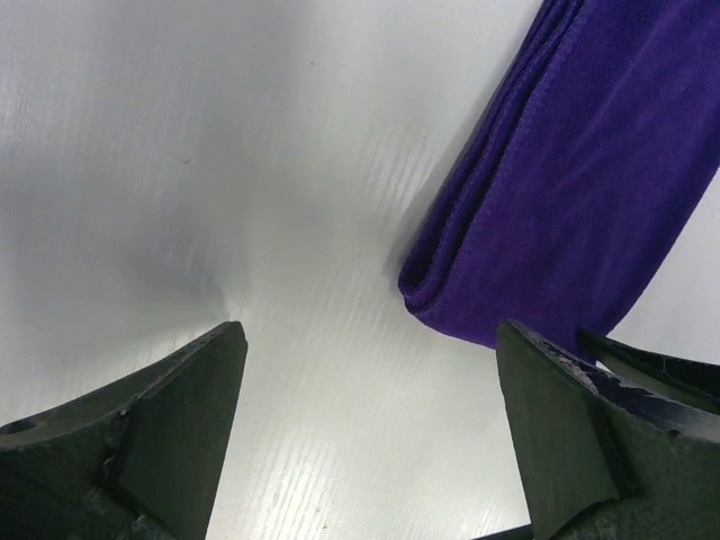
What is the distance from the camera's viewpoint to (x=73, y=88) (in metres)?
0.117

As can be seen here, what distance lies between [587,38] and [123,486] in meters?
0.212

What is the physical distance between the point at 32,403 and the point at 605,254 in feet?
0.797

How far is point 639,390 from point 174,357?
0.322 feet

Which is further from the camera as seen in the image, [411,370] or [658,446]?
[411,370]

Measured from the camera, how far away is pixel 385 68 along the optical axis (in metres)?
0.156

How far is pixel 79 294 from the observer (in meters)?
0.133

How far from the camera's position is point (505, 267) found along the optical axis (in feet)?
0.678

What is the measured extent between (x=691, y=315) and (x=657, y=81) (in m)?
0.198

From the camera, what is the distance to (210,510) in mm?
118

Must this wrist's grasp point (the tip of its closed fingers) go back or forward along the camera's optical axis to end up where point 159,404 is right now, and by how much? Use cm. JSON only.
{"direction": "back", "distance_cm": 5.9}

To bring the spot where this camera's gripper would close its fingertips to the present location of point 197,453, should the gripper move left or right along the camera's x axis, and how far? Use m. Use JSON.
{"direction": "left", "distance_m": 0.039}

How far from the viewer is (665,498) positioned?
0.204 ft

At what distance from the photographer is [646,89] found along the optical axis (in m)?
0.218

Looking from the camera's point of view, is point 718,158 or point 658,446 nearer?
point 658,446

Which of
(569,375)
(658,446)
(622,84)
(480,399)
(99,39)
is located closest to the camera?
(658,446)

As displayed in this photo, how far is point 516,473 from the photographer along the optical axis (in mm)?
288

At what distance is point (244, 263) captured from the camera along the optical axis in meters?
0.154

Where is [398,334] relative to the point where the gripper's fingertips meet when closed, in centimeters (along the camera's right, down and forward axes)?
(1.3, 0.8, 5.0)

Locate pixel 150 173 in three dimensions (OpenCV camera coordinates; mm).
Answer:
(-56, -26, 132)

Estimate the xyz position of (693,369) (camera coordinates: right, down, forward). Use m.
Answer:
(0.140, 0.042, 0.198)

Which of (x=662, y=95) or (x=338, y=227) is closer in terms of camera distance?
(x=338, y=227)

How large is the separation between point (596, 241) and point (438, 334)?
95mm

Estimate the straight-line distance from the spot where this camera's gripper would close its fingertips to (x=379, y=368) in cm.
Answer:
5.6

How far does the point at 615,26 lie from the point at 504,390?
15.9cm

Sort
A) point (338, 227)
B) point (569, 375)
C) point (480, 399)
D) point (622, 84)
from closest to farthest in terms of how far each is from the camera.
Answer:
point (569, 375) < point (338, 227) < point (622, 84) < point (480, 399)

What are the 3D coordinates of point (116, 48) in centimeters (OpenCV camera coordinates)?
(-5.9, -5.4, 11.9)
